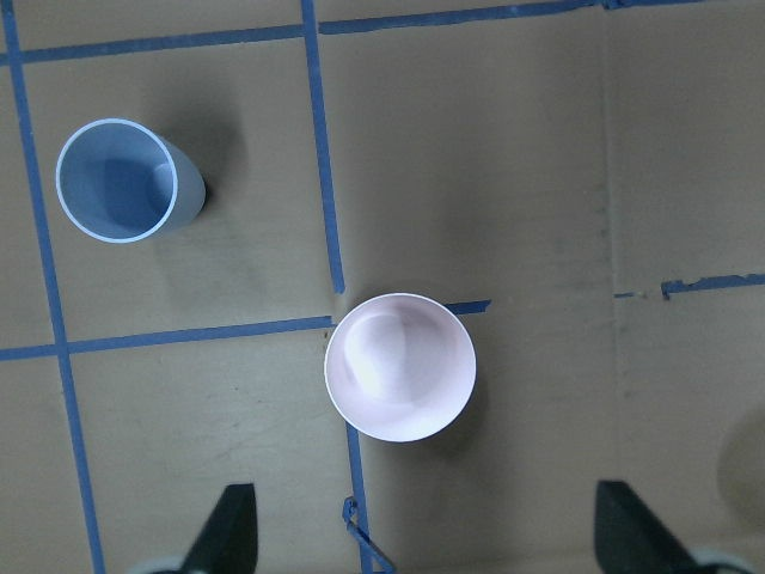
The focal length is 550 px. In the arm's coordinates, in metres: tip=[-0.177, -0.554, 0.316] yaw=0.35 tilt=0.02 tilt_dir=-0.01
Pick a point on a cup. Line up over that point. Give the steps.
Cup: pixel (128, 188)
Where the gripper would land: (393, 316)
Gap right in the image ≈ -0.208 m
Gap up in the image ≈ 0.108 m
Image right, in the arm's axes = (cos(yaw), sin(yaw)) = (cos(0.35), sin(0.35)) = (0.939, 0.343)
Image up, in the arm's axes = (-sin(yaw), cos(yaw)) = (-0.343, 0.939)
Move = gap right × image right + gap up × image up = -0.208 × (0.939, 0.343) + 0.108 × (-0.343, 0.939) = (-0.232, 0.030) m
New position = tip + move = (-0.177, -0.554) + (-0.232, 0.030) = (-0.409, -0.524) m
Distance to move = √((-0.232)² + 0.030²) = 0.234 m
Already lined up (within 0.02 m)? 0.234 ≥ 0.02, so no
